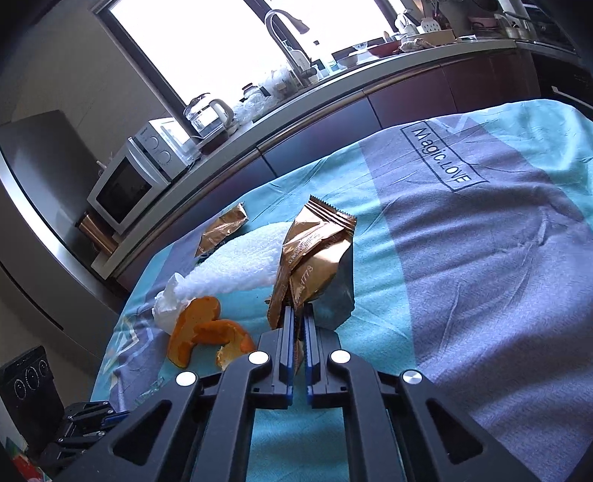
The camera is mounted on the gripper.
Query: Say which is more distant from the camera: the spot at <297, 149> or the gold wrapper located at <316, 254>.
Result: the spot at <297, 149>
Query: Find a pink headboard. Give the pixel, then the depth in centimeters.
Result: I don't see a pink headboard.
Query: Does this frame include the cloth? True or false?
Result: true
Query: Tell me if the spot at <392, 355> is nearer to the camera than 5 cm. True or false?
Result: false
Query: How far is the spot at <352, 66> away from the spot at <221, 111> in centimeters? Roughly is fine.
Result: 68 cm
